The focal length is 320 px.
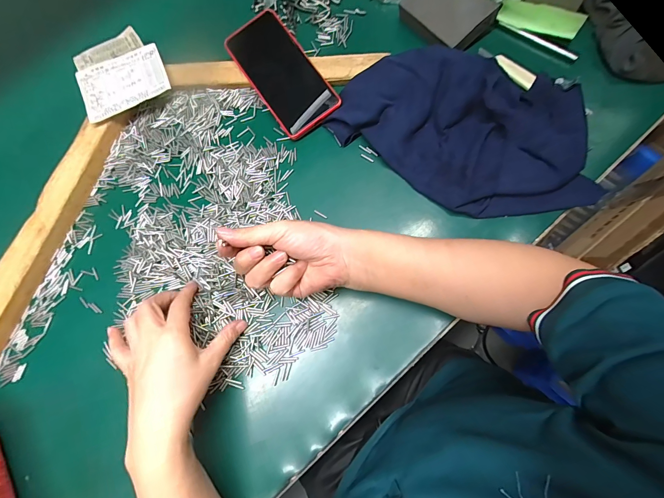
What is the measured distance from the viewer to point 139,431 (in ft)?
0.849

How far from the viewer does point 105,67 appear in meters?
0.418

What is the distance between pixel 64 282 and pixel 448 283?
436mm

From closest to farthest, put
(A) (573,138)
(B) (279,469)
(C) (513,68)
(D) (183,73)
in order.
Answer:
(B) (279,469), (A) (573,138), (C) (513,68), (D) (183,73)

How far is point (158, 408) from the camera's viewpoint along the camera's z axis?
0.866 feet

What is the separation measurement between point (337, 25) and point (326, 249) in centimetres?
33.5

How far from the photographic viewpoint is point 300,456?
0.309m

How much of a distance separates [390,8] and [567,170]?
309mm

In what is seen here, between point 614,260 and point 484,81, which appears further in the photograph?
point 614,260

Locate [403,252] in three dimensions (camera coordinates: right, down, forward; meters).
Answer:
(0.065, 0.003, 0.288)

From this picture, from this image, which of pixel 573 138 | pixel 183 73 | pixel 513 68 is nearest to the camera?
pixel 573 138

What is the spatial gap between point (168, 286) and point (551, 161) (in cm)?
43.7

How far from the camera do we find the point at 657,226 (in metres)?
0.385

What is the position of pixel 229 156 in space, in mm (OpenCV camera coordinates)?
(-127, -113, 392)

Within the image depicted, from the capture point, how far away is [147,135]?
41.7cm

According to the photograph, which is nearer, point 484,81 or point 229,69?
point 484,81

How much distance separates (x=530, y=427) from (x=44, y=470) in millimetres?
460

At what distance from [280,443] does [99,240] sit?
1.048 ft

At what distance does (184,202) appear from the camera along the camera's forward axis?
39.1 centimetres

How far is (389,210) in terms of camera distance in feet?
1.174

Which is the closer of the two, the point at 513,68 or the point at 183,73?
the point at 513,68

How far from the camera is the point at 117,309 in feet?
1.192

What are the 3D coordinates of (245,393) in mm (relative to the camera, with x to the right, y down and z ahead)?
(-89, 148, 328)
